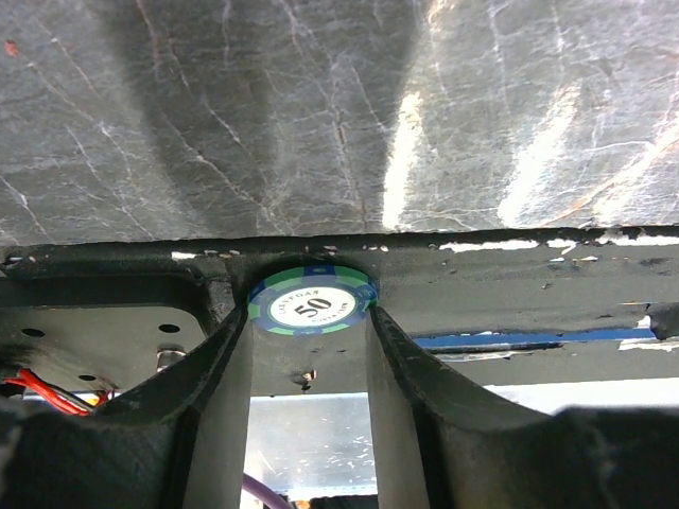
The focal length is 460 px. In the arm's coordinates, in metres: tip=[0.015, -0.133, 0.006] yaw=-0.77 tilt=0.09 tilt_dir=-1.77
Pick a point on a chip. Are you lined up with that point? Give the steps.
Chip: pixel (308, 301)
Spot straight below the gripper: (311, 313)
Offset right in the image ≈ 0.000 m
Offset up in the image ≈ 0.015 m
Image right, in the arm's axes = (cos(yaw), sin(yaw)) = (cos(-0.77), sin(-0.77)) = (0.718, -0.696)
Image up, in the arm's axes = (-sin(yaw), cos(yaw)) = (0.696, 0.718)
Move = offset right × image right + offset up × image up = 0.000 × (0.718, -0.696) + 0.015 × (0.696, 0.718) = (0.010, 0.011) m
Goal = tip + move = (0.015, -0.133) + (0.010, 0.011) = (0.025, -0.122) m
Distance to move = √(0.010² + 0.011²) = 0.015 m
Lined up (within 0.02 m)? 0.015 < 0.02, so yes
